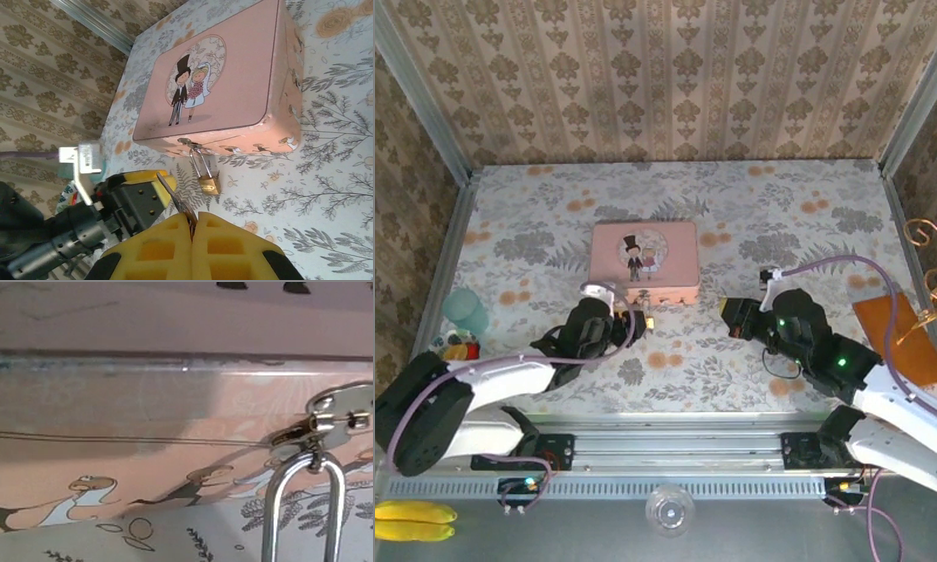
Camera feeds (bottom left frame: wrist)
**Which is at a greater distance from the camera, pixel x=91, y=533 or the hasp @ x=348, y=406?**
Pixel x=91, y=533

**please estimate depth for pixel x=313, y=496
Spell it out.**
Eighteen centimetres

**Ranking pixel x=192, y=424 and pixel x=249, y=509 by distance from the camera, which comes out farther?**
Pixel x=249, y=509

